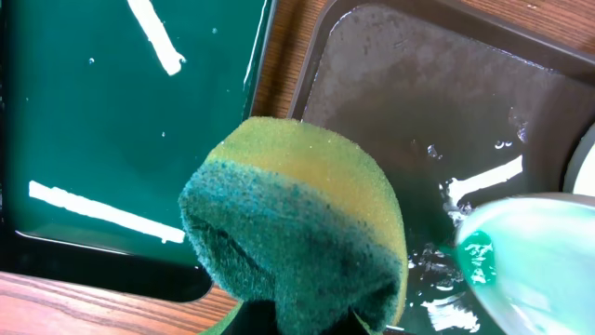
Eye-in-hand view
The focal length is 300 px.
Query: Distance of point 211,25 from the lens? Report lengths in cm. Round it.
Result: 21cm
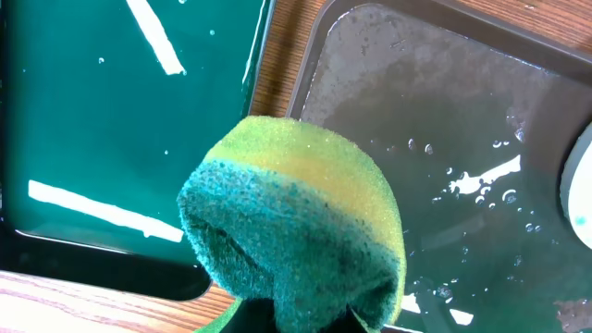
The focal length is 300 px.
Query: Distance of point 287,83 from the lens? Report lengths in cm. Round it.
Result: 23cm
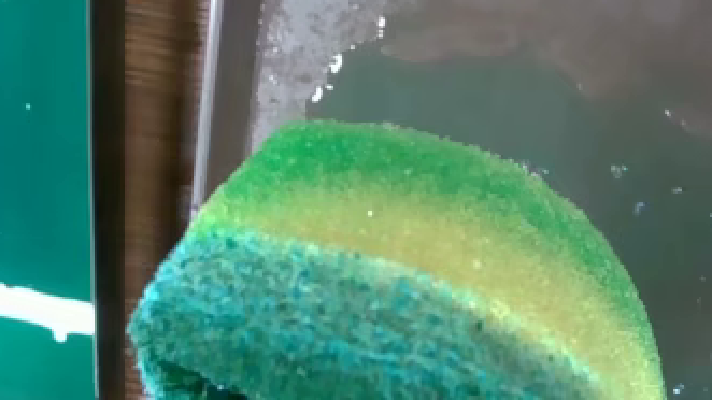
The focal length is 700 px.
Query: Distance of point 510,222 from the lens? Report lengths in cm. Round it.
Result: 8cm
